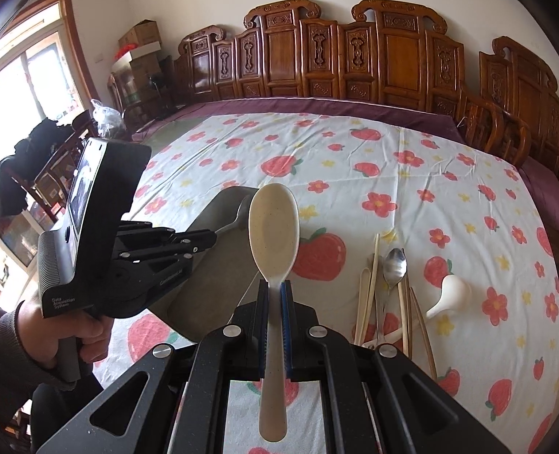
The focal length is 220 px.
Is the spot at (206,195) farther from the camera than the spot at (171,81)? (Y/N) N
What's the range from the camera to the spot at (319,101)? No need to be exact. 41in
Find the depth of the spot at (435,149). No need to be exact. 17in
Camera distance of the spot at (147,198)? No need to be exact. 18in
